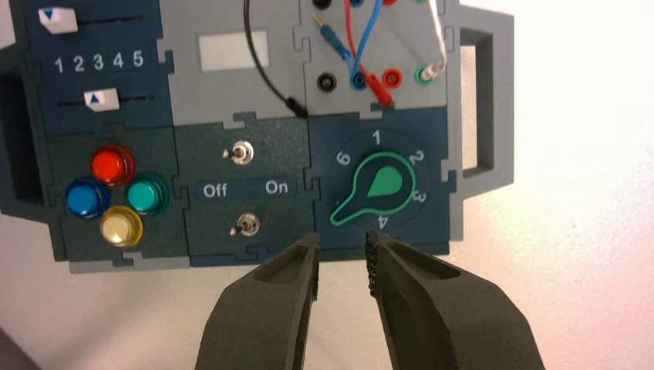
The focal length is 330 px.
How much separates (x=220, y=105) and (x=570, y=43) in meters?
0.318

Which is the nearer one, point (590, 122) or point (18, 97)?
point (18, 97)

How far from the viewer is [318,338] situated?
1.136 ft

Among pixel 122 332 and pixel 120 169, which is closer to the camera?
pixel 120 169

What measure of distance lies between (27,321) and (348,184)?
1.317ft

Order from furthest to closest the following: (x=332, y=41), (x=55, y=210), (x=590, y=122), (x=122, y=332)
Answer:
(x=122, y=332)
(x=590, y=122)
(x=55, y=210)
(x=332, y=41)

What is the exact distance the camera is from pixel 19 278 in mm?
358

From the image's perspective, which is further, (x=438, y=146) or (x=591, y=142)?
(x=591, y=142)

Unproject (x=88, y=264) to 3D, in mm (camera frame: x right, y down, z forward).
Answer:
(-186, 62, 255)

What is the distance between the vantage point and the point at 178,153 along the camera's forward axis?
241 millimetres

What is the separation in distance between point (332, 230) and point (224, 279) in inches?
6.44

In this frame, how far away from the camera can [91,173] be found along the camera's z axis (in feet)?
0.805

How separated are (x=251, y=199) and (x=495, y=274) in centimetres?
25.6

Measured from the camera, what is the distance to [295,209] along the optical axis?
0.242 metres

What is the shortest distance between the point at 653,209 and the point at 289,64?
36.9 cm

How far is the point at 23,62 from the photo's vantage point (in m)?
0.236

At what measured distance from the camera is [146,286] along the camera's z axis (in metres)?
0.349

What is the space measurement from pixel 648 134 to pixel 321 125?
12.44 inches

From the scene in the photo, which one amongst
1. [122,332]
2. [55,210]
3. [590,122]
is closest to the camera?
[55,210]

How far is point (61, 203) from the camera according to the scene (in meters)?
0.249

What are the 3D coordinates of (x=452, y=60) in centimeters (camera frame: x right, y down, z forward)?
(8.7, -8.6, 22.4)

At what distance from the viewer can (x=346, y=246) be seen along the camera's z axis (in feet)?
0.800

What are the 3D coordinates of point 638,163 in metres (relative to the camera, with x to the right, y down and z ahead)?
(0.300, -0.021, 0.310)
